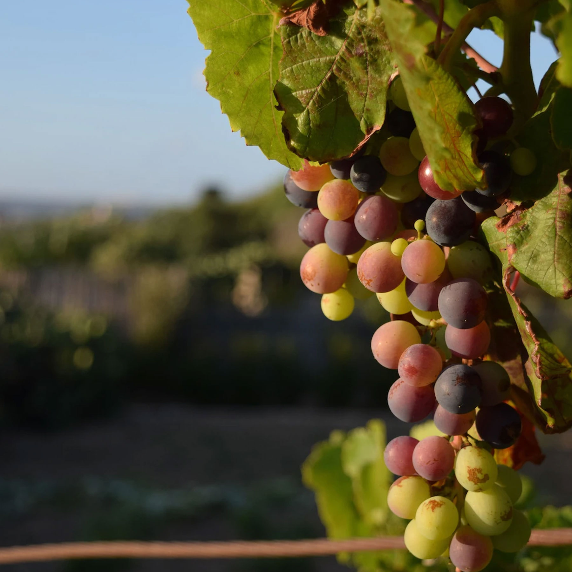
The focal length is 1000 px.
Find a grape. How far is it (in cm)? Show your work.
Pixel: (488, 511)
Edges: (467, 492), (508, 527)
Size in pixels = sqrt((508 - 467)^2 + (527 - 492)^2) = 54 px
Real size ≈ 1.7 cm
Depth = focal length * real size / size in pixels = 1000 * 1.7 / 54 = 31.5 cm
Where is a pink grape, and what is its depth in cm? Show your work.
Pixel: (323, 269)
Edges: (308, 251), (339, 288)
Size in pixels = sqrt((339 - 308)^2 + (288 - 251)^2) = 48 px
Real size ≈ 1.7 cm
Depth = focal length * real size / size in pixels = 1000 * 1.7 / 48 = 35.4 cm
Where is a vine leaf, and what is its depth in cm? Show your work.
Pixel: (334, 85)
Edges: (311, 160), (358, 8)
Size in pixels = sqrt((358 - 311)^2 + (160 - 8)^2) = 159 px
Real size ≈ 4.6 cm
Depth = focal length * real size / size in pixels = 1000 * 4.6 / 159 = 28.9 cm
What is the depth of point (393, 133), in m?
0.32
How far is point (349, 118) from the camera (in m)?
0.29
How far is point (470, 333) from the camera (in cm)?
31.1
